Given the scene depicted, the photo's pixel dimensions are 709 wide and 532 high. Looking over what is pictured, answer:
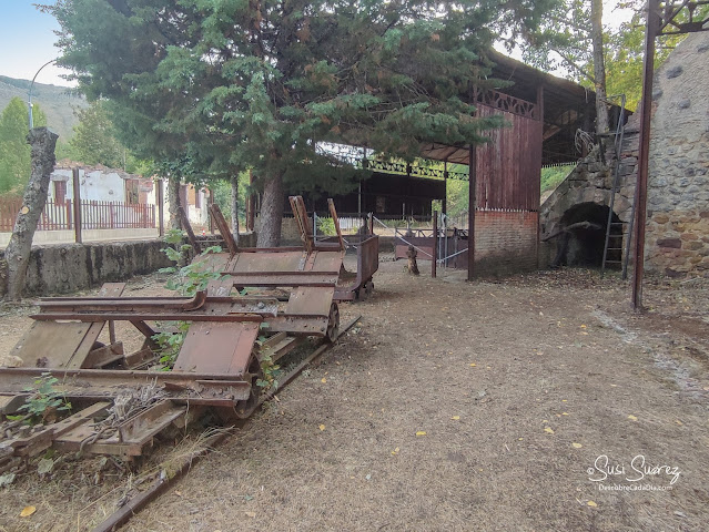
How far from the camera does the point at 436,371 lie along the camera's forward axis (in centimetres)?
445

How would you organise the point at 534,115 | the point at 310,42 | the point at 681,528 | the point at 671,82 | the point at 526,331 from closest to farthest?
the point at 681,528 → the point at 526,331 → the point at 310,42 → the point at 671,82 → the point at 534,115

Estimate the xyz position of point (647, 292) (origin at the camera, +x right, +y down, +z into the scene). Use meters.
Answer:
(5.72, 0.51, 8.59)

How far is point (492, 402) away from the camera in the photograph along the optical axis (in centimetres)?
362

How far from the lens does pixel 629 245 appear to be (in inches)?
403

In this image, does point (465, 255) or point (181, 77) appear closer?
point (181, 77)

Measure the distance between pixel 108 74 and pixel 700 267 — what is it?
40.1 ft

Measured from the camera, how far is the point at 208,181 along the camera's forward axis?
1059 centimetres

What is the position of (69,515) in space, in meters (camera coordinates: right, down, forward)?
(-1.39, 1.22, 2.15)

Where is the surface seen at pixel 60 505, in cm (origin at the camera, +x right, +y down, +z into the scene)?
(-149, 122, 222)

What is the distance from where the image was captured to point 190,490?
239 centimetres

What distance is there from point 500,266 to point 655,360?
706cm

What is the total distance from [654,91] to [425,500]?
11.3 m

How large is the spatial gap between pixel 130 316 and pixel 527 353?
13.4 ft

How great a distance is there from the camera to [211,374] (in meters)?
2.85

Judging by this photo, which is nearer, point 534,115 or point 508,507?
point 508,507

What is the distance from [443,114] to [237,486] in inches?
265

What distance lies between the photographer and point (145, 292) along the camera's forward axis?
8734 millimetres

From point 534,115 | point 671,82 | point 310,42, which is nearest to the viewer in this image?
point 310,42

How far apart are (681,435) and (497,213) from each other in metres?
8.92

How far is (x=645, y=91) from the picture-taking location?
6676 mm

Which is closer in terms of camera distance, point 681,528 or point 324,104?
point 681,528

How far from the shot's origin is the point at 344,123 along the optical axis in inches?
313
